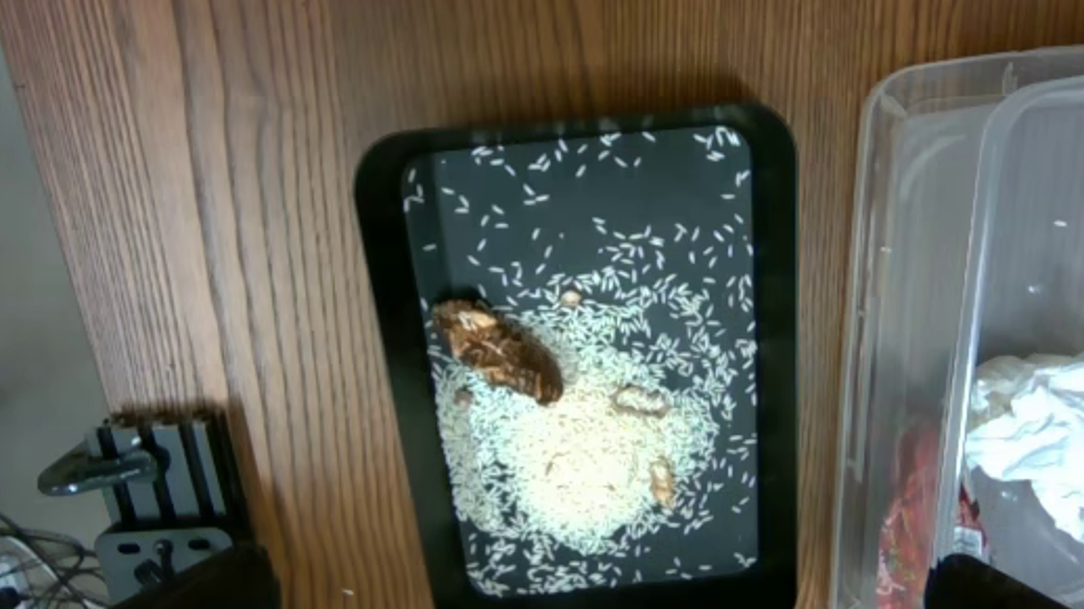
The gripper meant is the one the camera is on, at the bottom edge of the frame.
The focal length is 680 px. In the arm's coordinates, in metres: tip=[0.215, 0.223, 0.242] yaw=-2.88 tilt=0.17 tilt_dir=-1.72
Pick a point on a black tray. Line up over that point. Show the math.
Black tray: pixel (731, 603)
Going straight down, the gripper lands at: (571, 260)
Error right in the image ≈ 0.091 m
Error up in the image ≈ -0.202 m
Image right, in the arm's axes = (cos(yaw), sin(yaw)) = (cos(-2.88), sin(-2.88)) = (-0.966, -0.259)
Image up, in the arm's axes = (-sin(yaw), cos(yaw)) = (0.259, -0.966)
Move = error right × image right + error up × image up = 0.091 × (-0.966, -0.259) + (-0.202) × (0.259, -0.966) = (-0.140, 0.172) m
Target = tip + move = (0.215, 0.223) + (-0.140, 0.172) = (0.075, 0.395) m
Length of the move = √((-0.140)² + 0.172²) = 0.222 m
Lined up before moving (within 0.02 m)? 0.222 ≥ 0.02, so no
